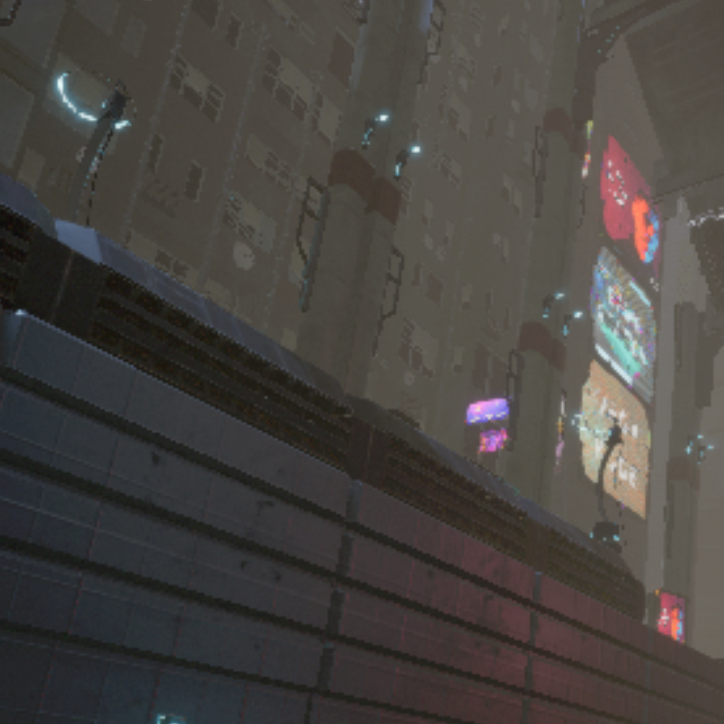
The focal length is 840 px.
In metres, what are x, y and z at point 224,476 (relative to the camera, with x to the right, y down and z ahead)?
(-1.98, 1.74, 12.52)

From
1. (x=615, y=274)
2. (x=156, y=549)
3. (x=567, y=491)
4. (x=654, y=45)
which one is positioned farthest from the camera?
(x=615, y=274)

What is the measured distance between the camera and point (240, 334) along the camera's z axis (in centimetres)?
1417

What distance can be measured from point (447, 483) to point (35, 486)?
8834 mm

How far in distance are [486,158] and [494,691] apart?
2869cm

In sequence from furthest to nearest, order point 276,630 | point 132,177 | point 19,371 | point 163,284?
point 132,177 > point 163,284 > point 276,630 > point 19,371

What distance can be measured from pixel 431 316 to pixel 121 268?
24.0 meters

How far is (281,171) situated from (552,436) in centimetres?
1377

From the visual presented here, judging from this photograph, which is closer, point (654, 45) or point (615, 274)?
point (654, 45)

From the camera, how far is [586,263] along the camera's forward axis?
45527 mm

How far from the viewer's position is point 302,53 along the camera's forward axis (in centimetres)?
3314

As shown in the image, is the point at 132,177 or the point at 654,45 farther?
the point at 654,45

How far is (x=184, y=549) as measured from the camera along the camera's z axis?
11.5m

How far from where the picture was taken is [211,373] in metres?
13.2

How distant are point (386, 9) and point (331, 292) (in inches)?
355

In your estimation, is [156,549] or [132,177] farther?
[132,177]

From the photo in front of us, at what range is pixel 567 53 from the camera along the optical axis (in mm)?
33890

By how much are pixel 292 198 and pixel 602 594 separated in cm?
1713

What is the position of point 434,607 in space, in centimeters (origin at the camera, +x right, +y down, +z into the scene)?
(136, 458, 1505)

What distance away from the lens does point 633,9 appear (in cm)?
3274

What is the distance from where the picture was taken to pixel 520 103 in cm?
4098

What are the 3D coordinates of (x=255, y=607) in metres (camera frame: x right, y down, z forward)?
(-1.54, 3.63, 12.12)

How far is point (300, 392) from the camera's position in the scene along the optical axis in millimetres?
14680
